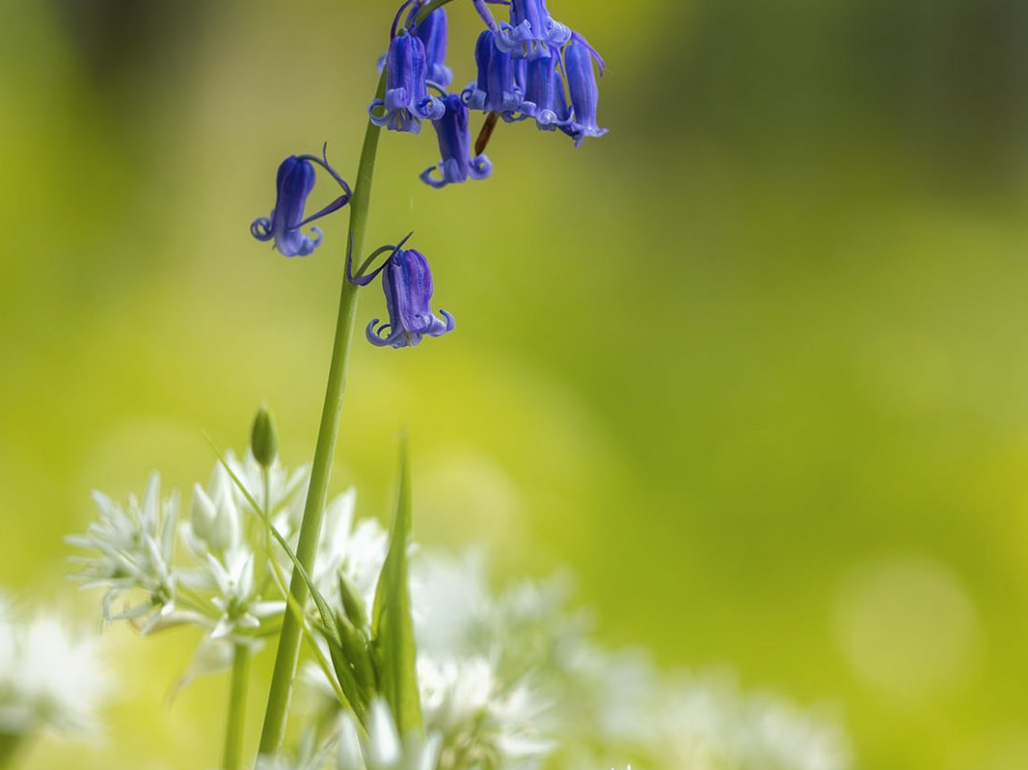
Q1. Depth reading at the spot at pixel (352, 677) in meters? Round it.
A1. 0.22

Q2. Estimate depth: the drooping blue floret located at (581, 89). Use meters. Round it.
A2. 0.25

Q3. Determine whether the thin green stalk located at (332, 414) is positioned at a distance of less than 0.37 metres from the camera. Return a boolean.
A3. True

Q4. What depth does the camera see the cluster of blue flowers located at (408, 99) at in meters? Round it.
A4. 0.23

